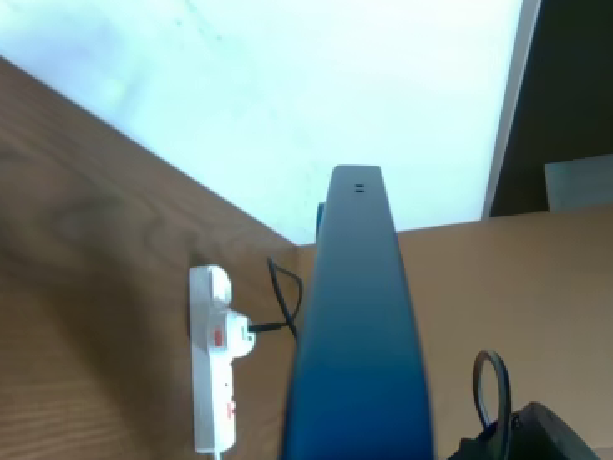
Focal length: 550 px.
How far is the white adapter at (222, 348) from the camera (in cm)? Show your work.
Real span ≈ 20.2 cm
Edge pixels: (220, 267), (226, 448)
Span in pixels = √((226 - 220)² + (448 - 267)²) = 181 px
Depth = focal length · real span / span in pixels = 550 · 20.2 / 181 = 61.4 cm
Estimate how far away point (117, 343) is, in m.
0.468
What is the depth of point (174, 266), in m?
0.585
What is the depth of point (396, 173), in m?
0.690
